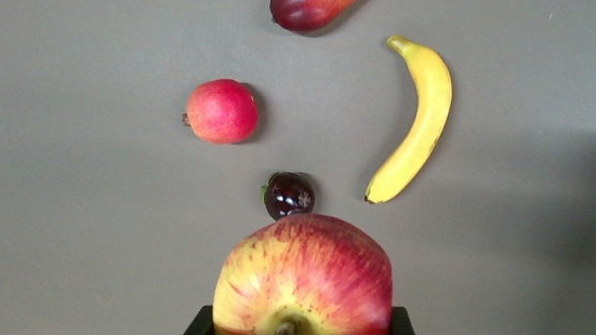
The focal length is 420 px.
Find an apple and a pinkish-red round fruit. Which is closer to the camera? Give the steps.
Apple: at (302, 303), depth ≈ 13.2 cm
Pinkish-red round fruit: at (221, 116), depth ≈ 45.9 cm
Comparison: 13.2 < 45.9
Closer: apple
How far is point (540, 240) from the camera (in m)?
0.493
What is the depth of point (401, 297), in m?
0.532
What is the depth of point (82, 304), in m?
0.607
